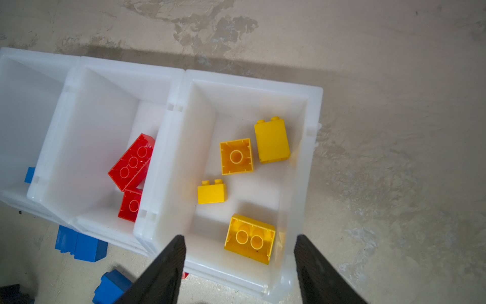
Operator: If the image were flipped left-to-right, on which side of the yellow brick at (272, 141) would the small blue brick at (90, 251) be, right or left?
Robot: right
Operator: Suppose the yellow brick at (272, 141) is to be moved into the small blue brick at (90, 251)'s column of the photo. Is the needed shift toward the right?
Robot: no
